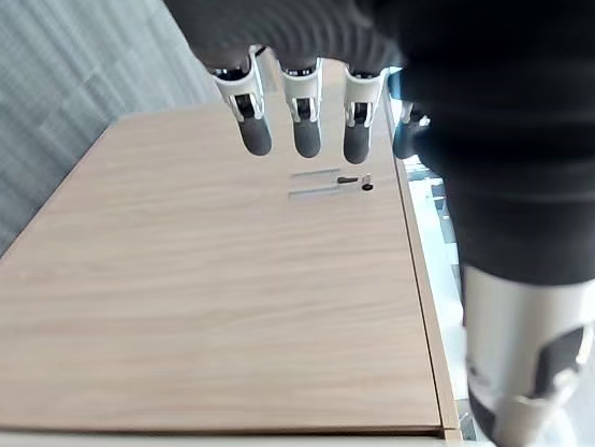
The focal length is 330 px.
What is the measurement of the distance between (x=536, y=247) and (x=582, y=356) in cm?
3.3

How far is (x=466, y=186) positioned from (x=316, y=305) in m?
0.419

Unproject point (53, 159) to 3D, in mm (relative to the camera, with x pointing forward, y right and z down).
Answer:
(820, -557, -145)

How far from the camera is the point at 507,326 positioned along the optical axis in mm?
69

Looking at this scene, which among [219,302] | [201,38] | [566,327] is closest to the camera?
[566,327]

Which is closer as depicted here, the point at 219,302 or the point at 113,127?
the point at 219,302

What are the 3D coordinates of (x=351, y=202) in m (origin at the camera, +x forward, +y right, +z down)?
(0.589, 0.096, -0.036)

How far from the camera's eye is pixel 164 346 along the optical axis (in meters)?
0.472

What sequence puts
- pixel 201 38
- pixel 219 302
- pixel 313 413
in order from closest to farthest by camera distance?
pixel 201 38 < pixel 313 413 < pixel 219 302

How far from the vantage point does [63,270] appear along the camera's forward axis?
621mm

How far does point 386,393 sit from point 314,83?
33.9 centimetres

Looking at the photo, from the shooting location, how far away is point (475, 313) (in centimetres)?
7.6

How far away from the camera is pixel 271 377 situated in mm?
407

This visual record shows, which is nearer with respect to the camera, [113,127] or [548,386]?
[548,386]

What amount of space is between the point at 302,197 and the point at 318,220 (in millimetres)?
71

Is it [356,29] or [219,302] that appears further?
[219,302]

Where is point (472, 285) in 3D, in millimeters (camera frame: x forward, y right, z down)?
(74, 39, 14)

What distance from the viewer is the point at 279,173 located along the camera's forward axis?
68.6 cm

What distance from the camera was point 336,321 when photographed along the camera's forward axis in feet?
1.443

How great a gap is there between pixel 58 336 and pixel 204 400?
0.274 metres

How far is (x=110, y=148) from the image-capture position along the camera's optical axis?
0.903 metres

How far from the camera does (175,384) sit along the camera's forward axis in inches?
17.01

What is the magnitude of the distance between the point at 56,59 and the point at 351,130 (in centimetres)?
95.0
